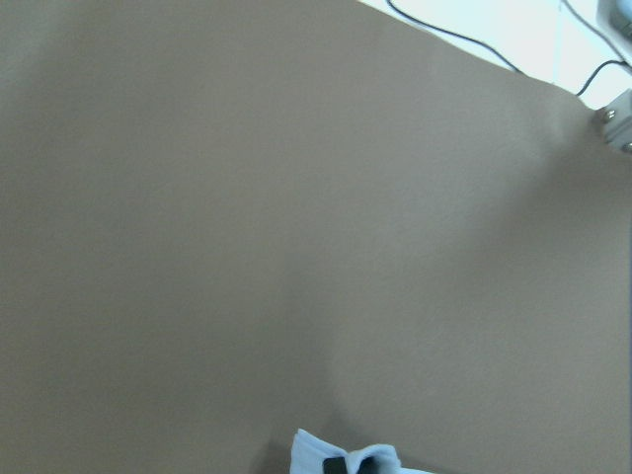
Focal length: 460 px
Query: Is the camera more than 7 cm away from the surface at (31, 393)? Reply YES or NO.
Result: YES
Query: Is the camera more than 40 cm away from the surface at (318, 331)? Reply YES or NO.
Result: NO
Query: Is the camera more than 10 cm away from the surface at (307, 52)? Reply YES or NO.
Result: YES
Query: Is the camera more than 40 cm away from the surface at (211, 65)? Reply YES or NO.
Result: NO
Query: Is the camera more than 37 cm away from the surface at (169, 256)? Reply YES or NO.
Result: NO
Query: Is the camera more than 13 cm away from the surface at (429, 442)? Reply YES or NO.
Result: YES
